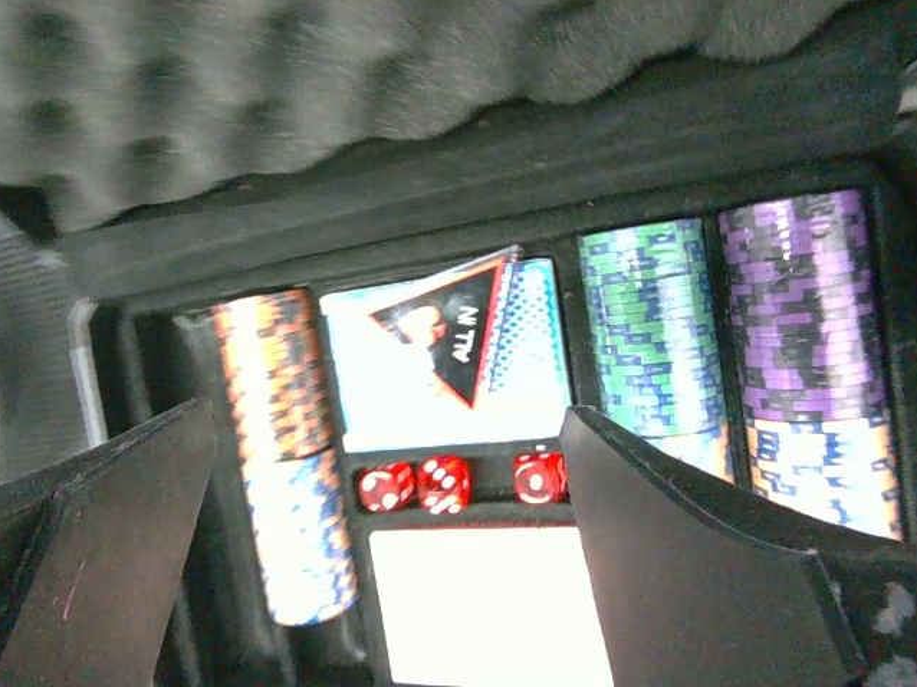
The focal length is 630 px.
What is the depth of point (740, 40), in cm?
16.6
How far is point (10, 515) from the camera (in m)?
0.081
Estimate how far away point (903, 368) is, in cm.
18.5
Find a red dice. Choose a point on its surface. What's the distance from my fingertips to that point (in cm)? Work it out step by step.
Where the fingertips would meet: pixel (385, 417), depth ≈ 14.9 cm
Red dice: pixel (441, 482), depth ≈ 24.8 cm
Forward = object depth - fingertip depth = 24.8 - 14.9 = 9.9 cm
Right of the fingertips ≈ 1.9 cm
Down from the fingertips ≈ 3.8 cm
Distance = √(forward² + right² + down²) = √(9.9² + 1.9² + 3.8²) = 10.8 cm
